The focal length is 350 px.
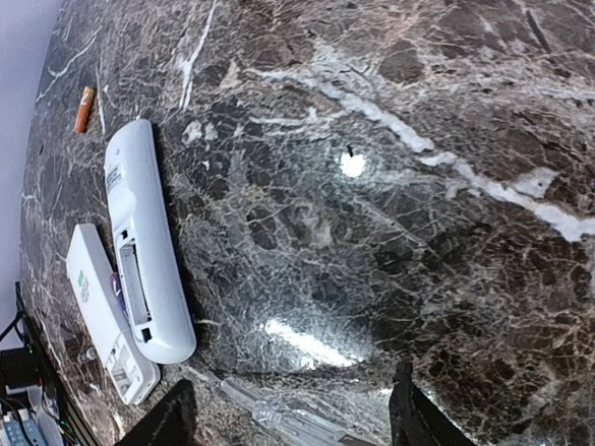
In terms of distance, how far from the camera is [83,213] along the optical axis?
0.869 feet

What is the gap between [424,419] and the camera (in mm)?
72

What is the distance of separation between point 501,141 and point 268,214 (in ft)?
0.303

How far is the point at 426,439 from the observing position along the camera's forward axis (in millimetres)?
70

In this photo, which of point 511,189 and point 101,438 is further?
point 101,438

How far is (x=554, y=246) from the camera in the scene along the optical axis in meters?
0.082

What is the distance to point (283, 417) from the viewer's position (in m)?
0.138

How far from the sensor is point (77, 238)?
23.2 cm

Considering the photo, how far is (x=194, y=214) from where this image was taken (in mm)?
170

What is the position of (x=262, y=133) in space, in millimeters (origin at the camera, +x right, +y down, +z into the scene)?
(-15, -38, 144)

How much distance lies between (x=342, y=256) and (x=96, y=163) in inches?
9.01

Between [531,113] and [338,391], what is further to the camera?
[338,391]

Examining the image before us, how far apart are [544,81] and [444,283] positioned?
0.232 feet

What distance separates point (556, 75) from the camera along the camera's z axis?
3.09 inches

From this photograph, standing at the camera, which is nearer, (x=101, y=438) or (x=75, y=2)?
(x=101, y=438)

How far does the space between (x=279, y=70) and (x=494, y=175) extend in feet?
0.315

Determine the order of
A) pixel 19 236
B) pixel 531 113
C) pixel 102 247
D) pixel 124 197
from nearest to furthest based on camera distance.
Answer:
pixel 531 113
pixel 124 197
pixel 102 247
pixel 19 236

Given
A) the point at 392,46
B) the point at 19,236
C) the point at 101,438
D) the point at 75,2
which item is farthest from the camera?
the point at 19,236

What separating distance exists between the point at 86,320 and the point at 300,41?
0.791ft

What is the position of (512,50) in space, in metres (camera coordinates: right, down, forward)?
(0.068, -0.054, 0.086)

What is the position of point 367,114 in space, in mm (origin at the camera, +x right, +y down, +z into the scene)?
(25, -38, 117)

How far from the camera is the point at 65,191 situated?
0.990 feet

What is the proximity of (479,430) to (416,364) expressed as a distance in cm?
3.4
